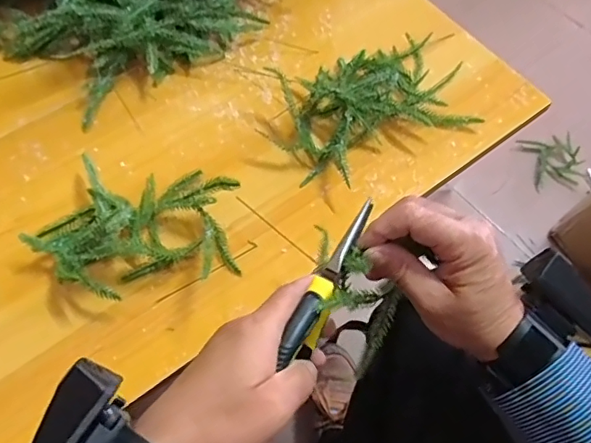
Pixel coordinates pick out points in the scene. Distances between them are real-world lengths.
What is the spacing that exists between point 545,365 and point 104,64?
18.80 inches

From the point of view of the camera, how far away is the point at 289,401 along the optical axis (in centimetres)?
29.2

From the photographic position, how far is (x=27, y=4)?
61.5 cm

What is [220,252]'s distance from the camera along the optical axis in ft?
1.492

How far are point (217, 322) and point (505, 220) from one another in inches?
29.91

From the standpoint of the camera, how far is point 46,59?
0.568 m

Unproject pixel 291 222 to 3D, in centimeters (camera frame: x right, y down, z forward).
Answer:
(-0.4, 0.2, 47.5)

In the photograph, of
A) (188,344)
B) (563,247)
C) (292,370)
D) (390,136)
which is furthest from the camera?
(563,247)

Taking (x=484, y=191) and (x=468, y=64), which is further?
(x=484, y=191)

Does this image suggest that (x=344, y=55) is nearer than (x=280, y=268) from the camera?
No

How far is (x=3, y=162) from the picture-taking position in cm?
50.8

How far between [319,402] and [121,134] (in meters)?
0.490

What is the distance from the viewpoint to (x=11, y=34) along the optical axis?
56.9 cm

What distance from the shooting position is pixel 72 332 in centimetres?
42.8

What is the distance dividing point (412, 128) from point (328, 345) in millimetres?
469

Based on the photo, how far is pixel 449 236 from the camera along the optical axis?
0.325 meters

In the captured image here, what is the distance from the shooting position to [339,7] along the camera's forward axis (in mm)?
608

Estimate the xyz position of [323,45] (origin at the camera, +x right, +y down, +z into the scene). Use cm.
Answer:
(3.1, -19.1, 58.1)

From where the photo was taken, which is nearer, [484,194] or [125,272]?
[125,272]

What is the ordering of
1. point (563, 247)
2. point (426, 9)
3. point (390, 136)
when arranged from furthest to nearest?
point (563, 247), point (426, 9), point (390, 136)

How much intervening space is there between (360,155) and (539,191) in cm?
69.5

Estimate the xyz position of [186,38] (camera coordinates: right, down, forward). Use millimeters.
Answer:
(-109, -184, 544)

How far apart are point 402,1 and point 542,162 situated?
24.51 inches
